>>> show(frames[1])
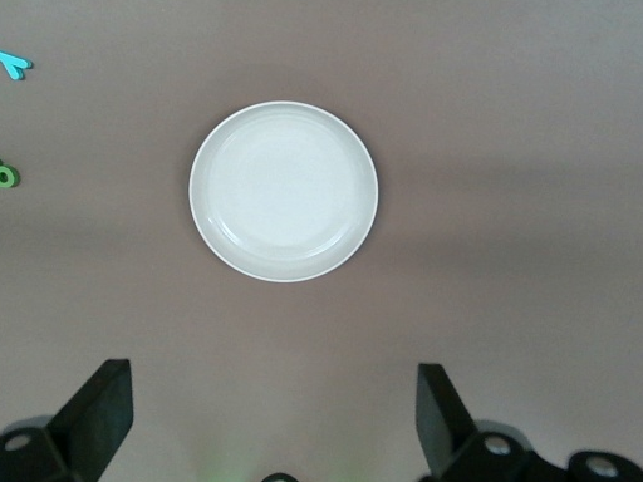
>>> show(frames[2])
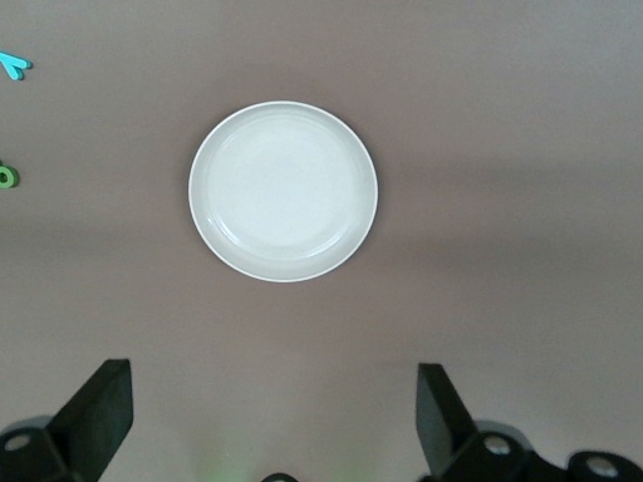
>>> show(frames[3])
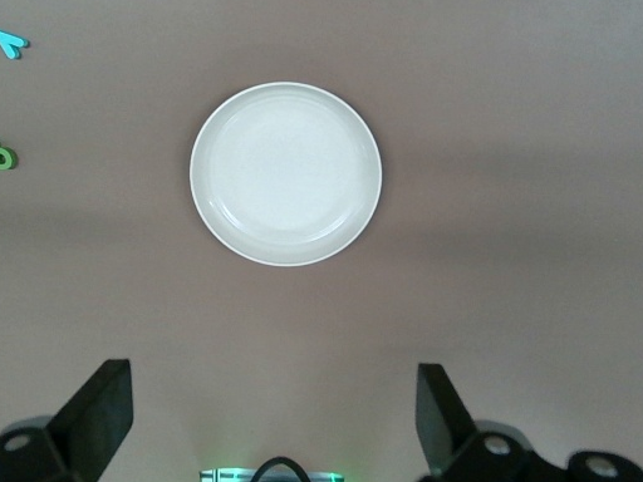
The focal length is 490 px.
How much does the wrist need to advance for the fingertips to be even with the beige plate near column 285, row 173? 364 mm.
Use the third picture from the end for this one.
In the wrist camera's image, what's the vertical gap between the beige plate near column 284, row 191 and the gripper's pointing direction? Up by 23 mm.
